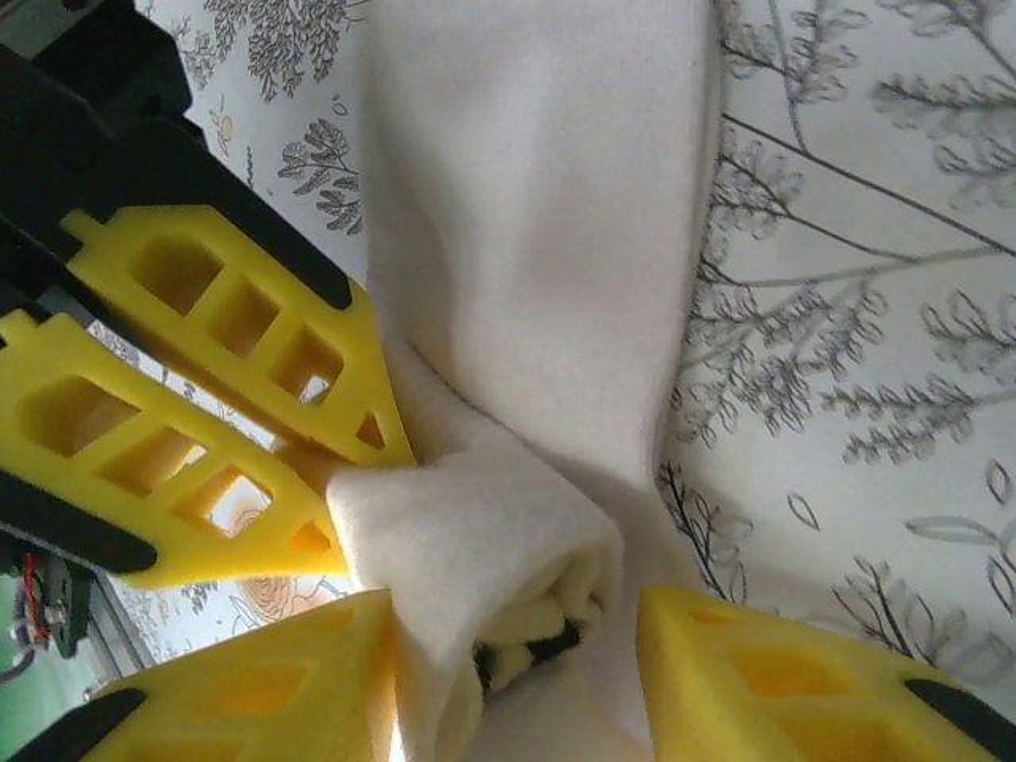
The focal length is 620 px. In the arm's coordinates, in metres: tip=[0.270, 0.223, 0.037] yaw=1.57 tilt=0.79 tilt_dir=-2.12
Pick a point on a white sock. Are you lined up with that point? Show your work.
White sock: pixel (540, 191)
Where the gripper would land if it went straight down: (520, 616)
Gap right in the image ≈ -0.011 m, after correcting for the viewing angle (in raw pixels, the point is right of the landing spot)
Gap up in the image ≈ 0.069 m
Image right, in the arm's axes = (cos(yaw), sin(yaw)) = (cos(1.57), sin(1.57)) = (0.001, 1.000)
Image up, in the arm's axes = (-sin(yaw), cos(yaw)) = (-1.000, 0.001)
Move = gap right × image right + gap up × image up = -0.011 × (0.001, 1.000) + 0.069 × (-1.000, 0.001) = (-0.069, -0.011) m
Goal = tip + move = (0.270, 0.223) + (-0.069, -0.011) = (0.201, 0.212) m
Distance to move = √((-0.069)² + (-0.011)²) = 0.070 m
Lined up (within 0.02 m)? 0.070 ≥ 0.02, so no
